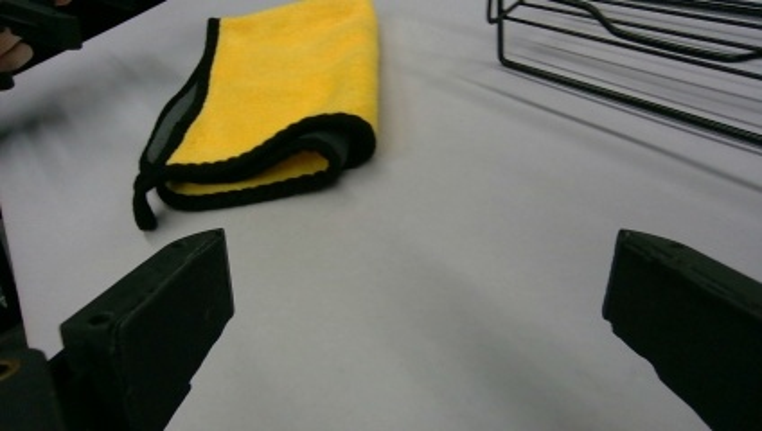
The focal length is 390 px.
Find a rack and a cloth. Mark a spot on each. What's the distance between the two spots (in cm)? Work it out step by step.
Rack: at (629, 54), depth: about 24.0 cm
Cloth: at (277, 88), depth: about 26.5 cm
Difference in the image plane: about 22.5 cm
Depth difference = 26.5 - 24.0 = 2.5 cm
Distance = sqrt(difference in the image plane^2 + depth difference^2) = sqrt(22.5^2 + 2.5^2) = 22.6 cm
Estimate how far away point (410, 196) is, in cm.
20.9
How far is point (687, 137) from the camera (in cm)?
19.3
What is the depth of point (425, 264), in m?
0.181
